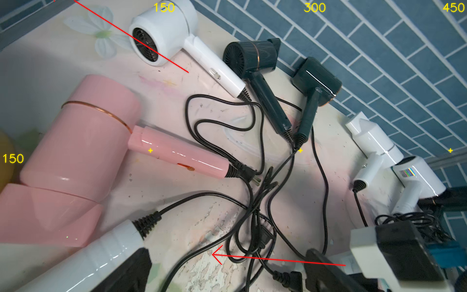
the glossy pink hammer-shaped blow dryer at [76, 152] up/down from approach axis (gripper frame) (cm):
up: 2.4
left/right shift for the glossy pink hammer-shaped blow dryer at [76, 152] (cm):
left: 13.9
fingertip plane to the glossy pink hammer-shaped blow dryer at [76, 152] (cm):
7.3
